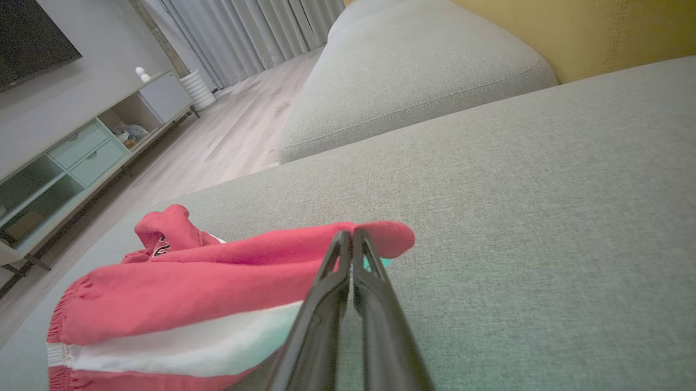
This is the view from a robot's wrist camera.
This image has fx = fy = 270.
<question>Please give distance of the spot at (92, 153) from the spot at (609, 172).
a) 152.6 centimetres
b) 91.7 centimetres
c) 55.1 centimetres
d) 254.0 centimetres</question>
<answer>d) 254.0 centimetres</answer>
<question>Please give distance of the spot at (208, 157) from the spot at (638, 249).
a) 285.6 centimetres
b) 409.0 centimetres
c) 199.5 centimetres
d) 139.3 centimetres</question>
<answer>c) 199.5 centimetres</answer>
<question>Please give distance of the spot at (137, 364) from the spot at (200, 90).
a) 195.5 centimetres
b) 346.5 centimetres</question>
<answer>b) 346.5 centimetres</answer>
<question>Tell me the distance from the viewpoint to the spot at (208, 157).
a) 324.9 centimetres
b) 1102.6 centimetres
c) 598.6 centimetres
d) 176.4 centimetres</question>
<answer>d) 176.4 centimetres</answer>
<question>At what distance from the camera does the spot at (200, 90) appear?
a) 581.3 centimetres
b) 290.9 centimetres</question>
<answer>b) 290.9 centimetres</answer>
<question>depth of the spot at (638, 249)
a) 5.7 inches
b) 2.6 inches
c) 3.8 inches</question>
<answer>a) 5.7 inches</answer>
